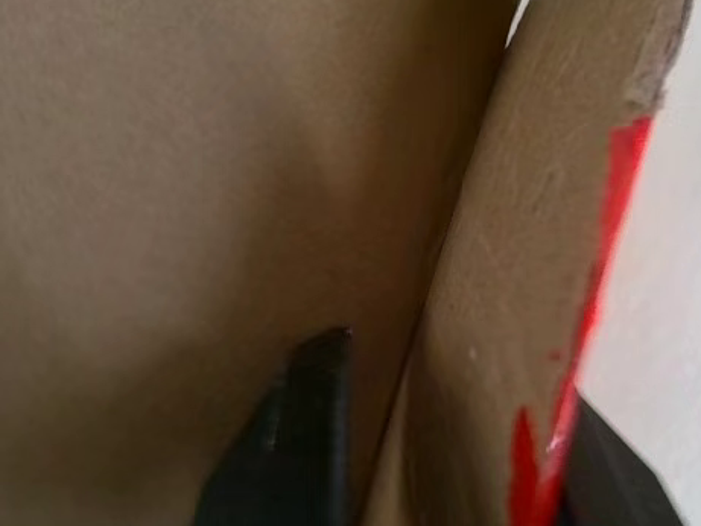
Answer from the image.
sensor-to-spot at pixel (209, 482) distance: 6.3 cm
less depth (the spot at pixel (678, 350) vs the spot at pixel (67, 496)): the spot at pixel (67, 496)
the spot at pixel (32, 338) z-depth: 8.2 cm
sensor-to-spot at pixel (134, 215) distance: 8.9 cm
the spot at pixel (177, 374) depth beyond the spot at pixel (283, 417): 2.0 cm
